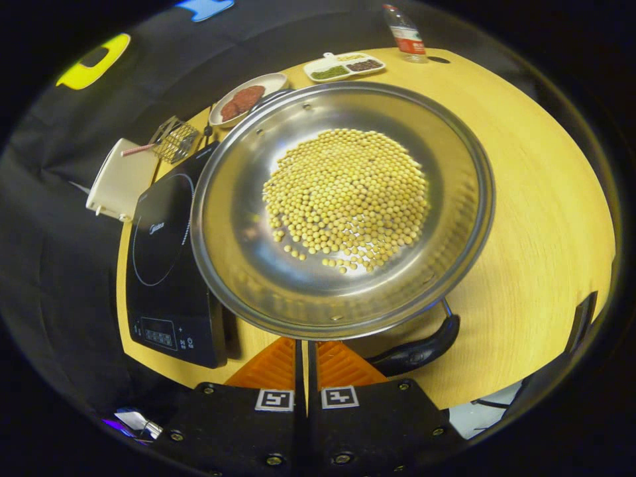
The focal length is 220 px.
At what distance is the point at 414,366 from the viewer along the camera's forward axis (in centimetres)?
12.2

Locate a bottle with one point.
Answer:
[403,33]

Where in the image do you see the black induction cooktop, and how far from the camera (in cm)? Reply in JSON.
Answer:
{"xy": [163, 245], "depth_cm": 24.9}

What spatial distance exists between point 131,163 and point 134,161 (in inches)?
0.59

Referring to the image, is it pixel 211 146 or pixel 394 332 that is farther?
pixel 211 146

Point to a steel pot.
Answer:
(244, 225)

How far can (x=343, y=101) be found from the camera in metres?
0.19

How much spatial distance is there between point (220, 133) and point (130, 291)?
1.357 feet

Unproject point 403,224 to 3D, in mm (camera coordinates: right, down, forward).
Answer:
(72, -14, 168)

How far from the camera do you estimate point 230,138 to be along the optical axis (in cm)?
20.5

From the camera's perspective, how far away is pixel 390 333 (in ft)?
0.54

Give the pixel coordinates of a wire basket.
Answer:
(175,140)

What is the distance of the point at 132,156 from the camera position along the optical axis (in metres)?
0.35

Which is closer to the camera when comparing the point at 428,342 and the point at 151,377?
the point at 428,342

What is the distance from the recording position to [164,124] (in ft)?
1.07

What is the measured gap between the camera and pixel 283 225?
209 millimetres

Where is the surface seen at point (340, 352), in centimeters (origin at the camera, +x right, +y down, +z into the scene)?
(1.4, 7.2, 10.3)

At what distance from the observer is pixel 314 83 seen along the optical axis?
0.33 metres

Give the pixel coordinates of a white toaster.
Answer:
(119, 179)

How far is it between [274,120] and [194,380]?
1.434ft

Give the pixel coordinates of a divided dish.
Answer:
(344, 65)

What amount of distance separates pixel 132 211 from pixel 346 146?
20.64 inches

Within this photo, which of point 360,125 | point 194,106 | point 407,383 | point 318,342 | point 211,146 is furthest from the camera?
point 194,106
